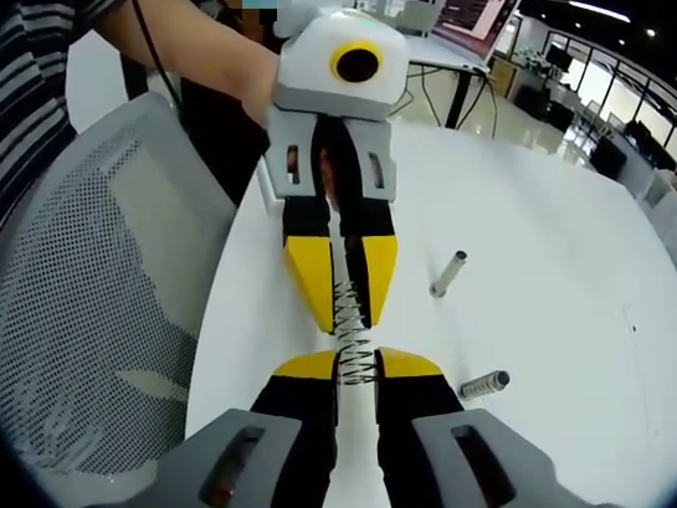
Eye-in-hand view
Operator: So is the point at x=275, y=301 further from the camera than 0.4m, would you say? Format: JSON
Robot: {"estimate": false}
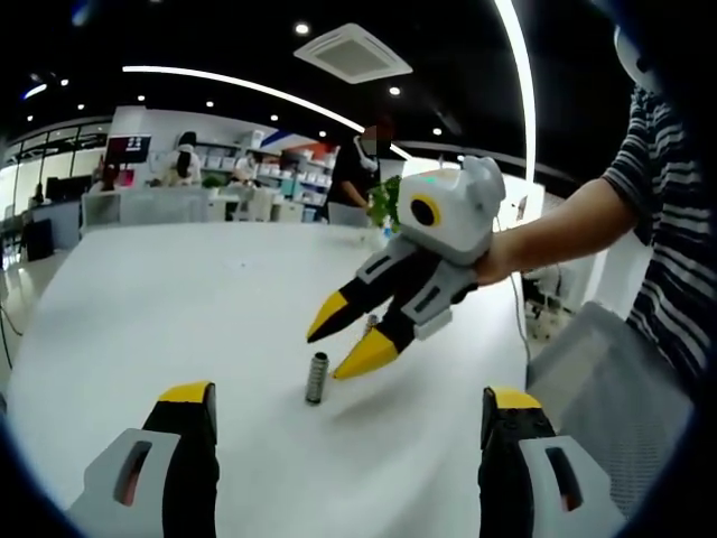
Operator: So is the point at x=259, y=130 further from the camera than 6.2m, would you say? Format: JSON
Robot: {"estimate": false}
